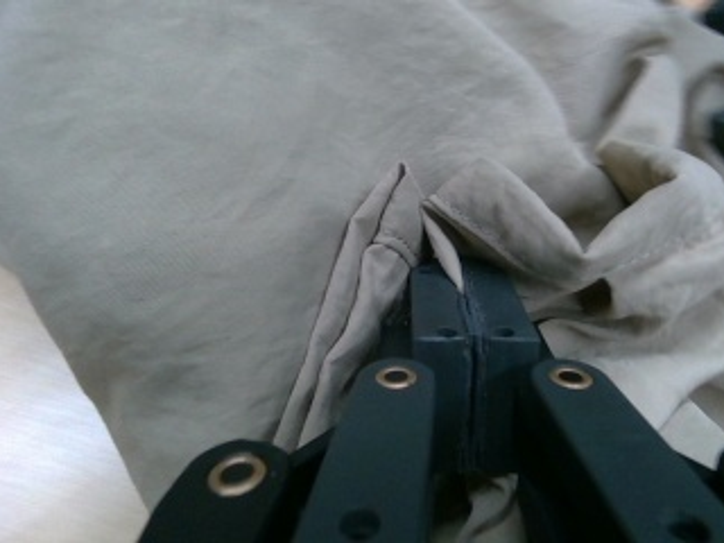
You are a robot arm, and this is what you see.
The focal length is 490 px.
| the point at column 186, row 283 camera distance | 9.9 centimeters. |
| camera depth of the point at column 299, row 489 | 6.2 centimeters. |
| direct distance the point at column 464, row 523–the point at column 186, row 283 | 6.7 centimeters. |
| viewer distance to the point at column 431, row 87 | 12.7 centimeters. |
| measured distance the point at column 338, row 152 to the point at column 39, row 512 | 9.5 centimeters. |
